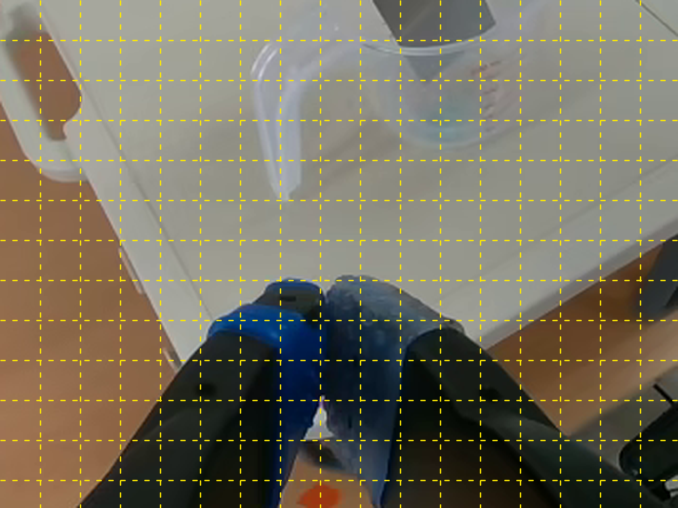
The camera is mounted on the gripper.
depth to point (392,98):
33.4 cm
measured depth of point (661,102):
35.3 cm
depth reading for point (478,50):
28.6 cm
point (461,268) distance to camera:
33.6 cm
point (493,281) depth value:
33.0 cm
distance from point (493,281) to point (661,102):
11.3 cm
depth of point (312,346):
11.6 cm
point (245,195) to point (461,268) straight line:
10.9 cm
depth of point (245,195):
36.6 cm
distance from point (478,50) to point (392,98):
5.6 cm
